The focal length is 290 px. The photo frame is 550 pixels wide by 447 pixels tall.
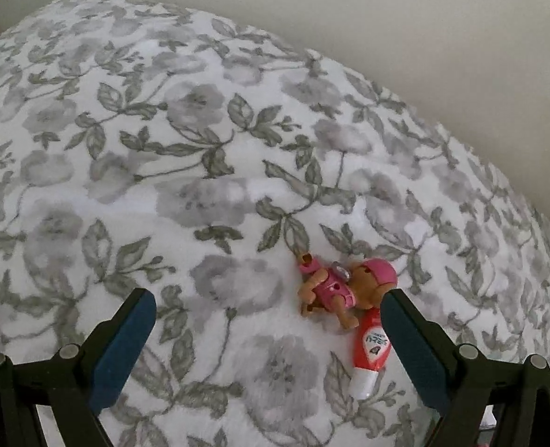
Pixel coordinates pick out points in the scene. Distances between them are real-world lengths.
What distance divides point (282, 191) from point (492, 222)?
0.949 feet

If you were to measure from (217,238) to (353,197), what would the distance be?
0.12 m

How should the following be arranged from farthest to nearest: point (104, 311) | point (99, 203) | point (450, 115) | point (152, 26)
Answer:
point (450, 115), point (152, 26), point (99, 203), point (104, 311)

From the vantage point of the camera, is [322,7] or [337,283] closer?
[337,283]

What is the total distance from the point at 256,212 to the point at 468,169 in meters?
0.30

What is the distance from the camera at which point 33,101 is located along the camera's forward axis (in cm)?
22.7

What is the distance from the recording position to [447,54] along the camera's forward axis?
0.30 meters

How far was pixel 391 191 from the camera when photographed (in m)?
0.28

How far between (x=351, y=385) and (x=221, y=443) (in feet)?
0.34

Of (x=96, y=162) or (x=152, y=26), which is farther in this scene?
(x=152, y=26)

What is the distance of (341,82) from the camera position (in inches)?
13.12

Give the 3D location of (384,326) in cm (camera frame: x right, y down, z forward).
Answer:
(4.5, 4.2, 10.7)

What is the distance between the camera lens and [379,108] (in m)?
0.33

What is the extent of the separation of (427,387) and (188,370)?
0.516 ft

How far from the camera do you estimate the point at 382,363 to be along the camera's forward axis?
188 millimetres

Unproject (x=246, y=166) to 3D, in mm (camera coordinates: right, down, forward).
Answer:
(-25, -50, 249)

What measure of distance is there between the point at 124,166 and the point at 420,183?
303 mm

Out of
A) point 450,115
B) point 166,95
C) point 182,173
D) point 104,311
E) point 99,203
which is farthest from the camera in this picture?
point 450,115

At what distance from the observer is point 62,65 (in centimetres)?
25.7

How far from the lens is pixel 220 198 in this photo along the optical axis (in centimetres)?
22.5

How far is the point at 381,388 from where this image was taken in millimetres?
195

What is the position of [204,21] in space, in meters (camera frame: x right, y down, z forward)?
(-0.103, -0.299, 0.341)

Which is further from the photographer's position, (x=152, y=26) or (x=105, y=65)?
(x=152, y=26)
